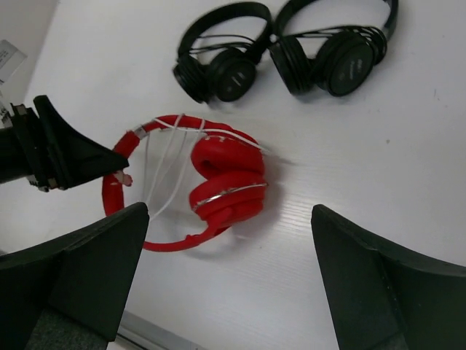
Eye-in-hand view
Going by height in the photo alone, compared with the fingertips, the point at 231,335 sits lower.
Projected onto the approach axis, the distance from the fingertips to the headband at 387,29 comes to 243mm.
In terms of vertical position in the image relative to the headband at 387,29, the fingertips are further down.
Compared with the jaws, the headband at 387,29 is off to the right.
